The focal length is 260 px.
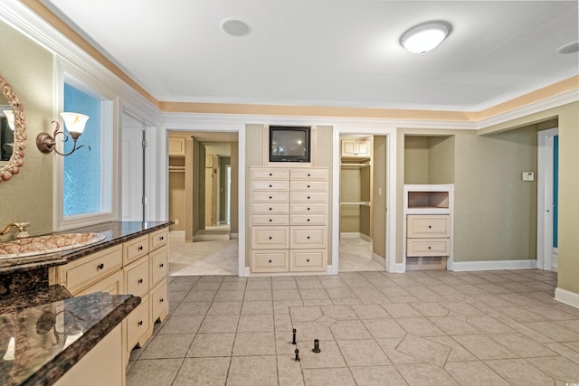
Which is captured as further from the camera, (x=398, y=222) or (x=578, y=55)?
(x=398, y=222)

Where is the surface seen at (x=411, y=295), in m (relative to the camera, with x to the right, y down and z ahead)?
(1.44, 1.21, 3.05)

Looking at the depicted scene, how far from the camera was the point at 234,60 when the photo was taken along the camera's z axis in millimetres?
2445

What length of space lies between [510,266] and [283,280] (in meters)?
3.59

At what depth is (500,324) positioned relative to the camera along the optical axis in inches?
92.7

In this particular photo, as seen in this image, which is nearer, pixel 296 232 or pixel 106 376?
pixel 106 376

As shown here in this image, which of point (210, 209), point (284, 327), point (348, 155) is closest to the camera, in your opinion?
point (284, 327)

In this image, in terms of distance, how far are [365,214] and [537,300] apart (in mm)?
3632

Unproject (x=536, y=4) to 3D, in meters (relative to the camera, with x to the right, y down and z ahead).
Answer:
(1.62, -1.24, 1.69)

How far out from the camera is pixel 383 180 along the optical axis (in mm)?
4180

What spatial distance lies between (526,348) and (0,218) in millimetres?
3672

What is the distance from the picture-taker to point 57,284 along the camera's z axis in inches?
45.6

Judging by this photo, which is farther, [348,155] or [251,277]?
[348,155]

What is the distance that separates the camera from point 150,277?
2100 millimetres

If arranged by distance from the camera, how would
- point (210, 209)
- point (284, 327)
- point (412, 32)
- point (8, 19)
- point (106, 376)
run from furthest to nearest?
point (210, 209) > point (284, 327) > point (412, 32) > point (8, 19) > point (106, 376)

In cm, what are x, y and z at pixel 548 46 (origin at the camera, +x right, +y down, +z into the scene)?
(219, -124, 219)

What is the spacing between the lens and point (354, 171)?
665 cm

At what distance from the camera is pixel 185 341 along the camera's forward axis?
82.0 inches

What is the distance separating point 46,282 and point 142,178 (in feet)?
8.23

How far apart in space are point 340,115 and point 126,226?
3038mm

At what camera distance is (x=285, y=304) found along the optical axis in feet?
9.13

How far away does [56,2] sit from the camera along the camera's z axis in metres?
1.71

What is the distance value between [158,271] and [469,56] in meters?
3.39
